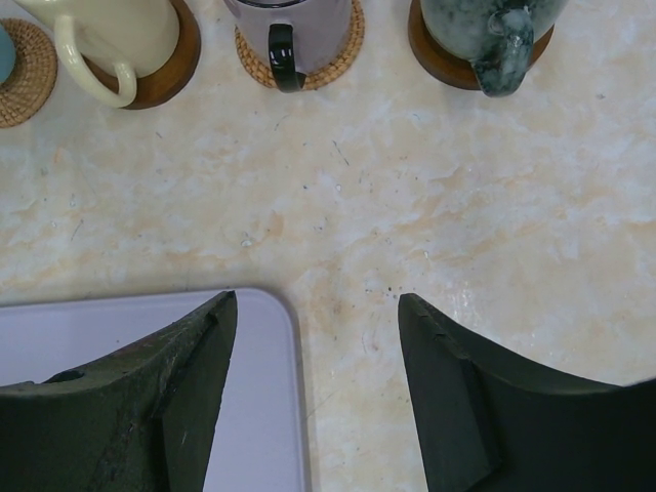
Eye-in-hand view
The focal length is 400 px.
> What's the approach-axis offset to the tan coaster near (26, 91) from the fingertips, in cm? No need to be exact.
That'd be 24cm.
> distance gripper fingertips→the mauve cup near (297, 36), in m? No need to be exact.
Roughly 0.19m.
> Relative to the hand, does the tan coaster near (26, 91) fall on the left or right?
Left for the tan coaster near (26, 91).
